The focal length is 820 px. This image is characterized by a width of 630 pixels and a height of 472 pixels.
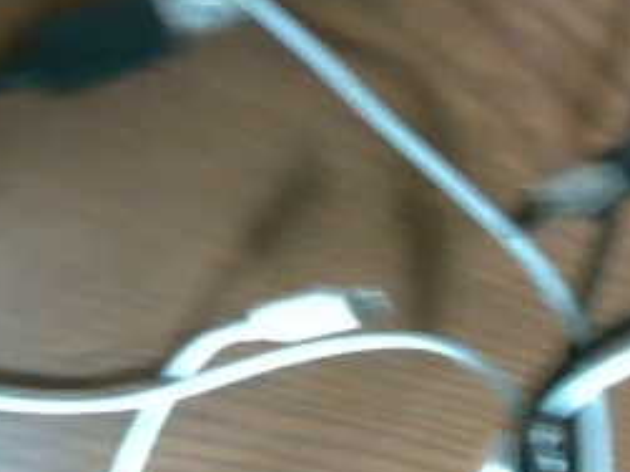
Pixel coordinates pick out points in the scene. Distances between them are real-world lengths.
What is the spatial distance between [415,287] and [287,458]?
53 mm

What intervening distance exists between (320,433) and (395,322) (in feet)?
0.109

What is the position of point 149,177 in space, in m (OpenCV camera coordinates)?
(-0.035, -0.012, 0.169)

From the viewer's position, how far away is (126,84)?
6.46 inches

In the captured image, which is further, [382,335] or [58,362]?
[382,335]

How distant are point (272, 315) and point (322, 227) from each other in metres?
0.024

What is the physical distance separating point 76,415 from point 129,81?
0.231ft

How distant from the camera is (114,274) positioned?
16.9 cm

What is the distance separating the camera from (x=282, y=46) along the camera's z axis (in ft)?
0.590

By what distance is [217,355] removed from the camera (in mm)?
184

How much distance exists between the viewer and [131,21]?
16.3cm

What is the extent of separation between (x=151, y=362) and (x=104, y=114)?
0.054 metres

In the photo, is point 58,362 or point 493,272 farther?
point 493,272

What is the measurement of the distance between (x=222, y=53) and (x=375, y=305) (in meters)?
0.072

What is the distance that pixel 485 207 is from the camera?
215mm

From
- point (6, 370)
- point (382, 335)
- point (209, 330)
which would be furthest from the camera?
point (382, 335)

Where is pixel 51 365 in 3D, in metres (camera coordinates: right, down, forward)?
(-0.054, 0.027, 0.165)

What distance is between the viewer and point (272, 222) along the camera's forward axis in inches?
7.29

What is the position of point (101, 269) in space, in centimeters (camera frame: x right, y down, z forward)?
(-4.4, 0.7, 16.8)

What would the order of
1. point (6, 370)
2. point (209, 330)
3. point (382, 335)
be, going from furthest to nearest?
point (382, 335)
point (209, 330)
point (6, 370)

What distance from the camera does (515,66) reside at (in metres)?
0.213

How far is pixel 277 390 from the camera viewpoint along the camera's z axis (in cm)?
19.3

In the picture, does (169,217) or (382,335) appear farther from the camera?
(382,335)
